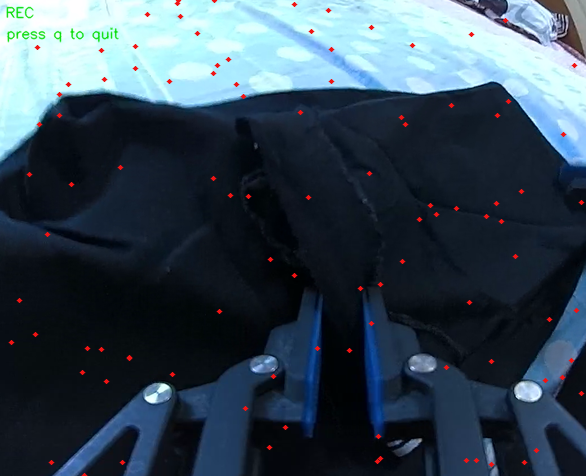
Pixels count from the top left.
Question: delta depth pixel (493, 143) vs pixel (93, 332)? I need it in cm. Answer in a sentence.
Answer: The distance from the camera to pixel (493, 143) exceeds that to pixel (93, 332) by 11.0cm.

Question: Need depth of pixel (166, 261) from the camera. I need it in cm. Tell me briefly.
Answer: The depth of pixel (166, 261) is 10.3cm.

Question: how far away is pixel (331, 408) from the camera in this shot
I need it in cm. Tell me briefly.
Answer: The camera is separated from pixel (331, 408) by 10.6cm.

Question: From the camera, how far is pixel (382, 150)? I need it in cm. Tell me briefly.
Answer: The camera depth at pixel (382, 150) is 16.5cm.

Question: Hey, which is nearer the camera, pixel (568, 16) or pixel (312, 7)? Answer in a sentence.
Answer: Pixel (568, 16) and pixel (312, 7) differ in depth, and the closer of them is pixel (312, 7).

